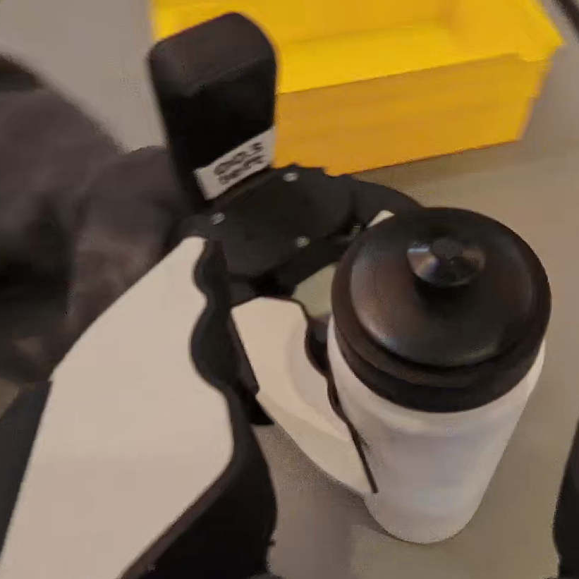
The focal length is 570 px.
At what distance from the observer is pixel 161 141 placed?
0.53 meters

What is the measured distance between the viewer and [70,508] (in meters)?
0.07

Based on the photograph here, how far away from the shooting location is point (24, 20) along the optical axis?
0.66m

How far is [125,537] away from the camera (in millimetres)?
70

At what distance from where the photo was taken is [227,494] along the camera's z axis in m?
0.07

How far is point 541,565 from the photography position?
29.2 centimetres

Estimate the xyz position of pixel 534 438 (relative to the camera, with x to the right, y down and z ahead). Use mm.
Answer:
(156, 93, 329)

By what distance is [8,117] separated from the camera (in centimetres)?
42.8

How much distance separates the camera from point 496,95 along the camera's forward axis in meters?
0.41

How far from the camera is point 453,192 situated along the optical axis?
44.6 centimetres
